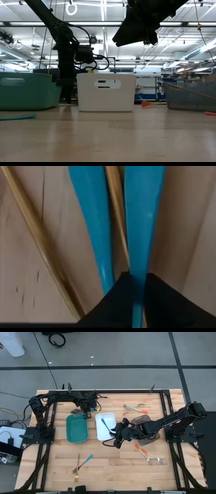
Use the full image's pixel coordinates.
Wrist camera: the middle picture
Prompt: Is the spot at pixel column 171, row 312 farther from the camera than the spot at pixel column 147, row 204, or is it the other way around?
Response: The spot at pixel column 147, row 204.

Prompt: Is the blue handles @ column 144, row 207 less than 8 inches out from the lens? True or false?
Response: True.

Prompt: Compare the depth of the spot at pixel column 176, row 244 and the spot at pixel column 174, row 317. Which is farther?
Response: The spot at pixel column 176, row 244.

